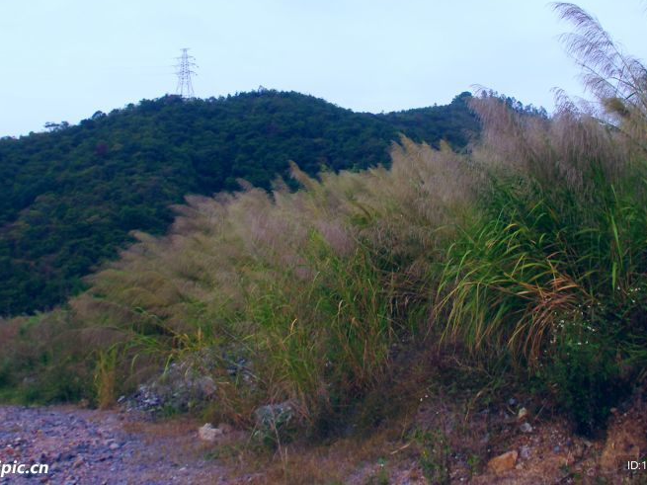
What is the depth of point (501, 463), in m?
5.605
